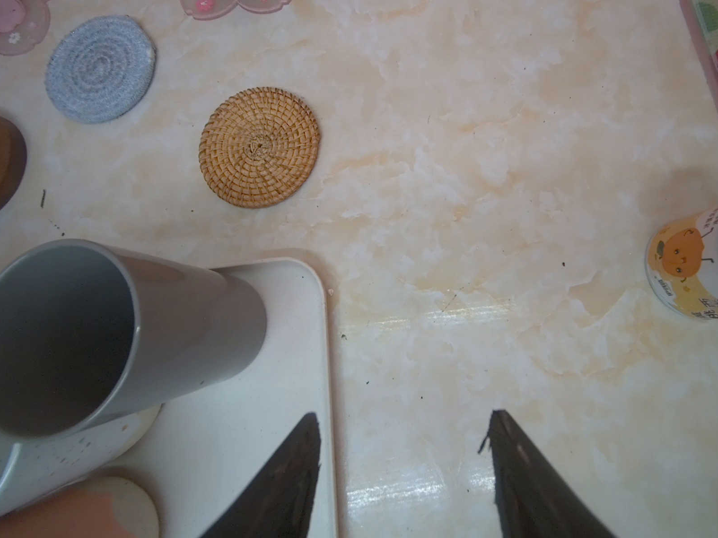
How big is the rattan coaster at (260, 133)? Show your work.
Real span ≈ 10.7 cm
Edge pixels: (230, 203), (286, 91)
Span in pixels = sqrt((286 - 230)^2 + (203 - 91)^2) = 125 px
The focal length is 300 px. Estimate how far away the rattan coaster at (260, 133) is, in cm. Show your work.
Depth = focal length * real span / span in pixels = 300 * 10.7 / 125 = 25.7 cm
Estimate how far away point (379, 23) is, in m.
0.29
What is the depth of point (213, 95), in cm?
28.5
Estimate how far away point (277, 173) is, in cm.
26.2
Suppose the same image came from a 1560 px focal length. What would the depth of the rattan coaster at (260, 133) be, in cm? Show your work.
Depth = focal length * real span / span in pixels = 1560 * 10.7 / 125 = 133.5 cm
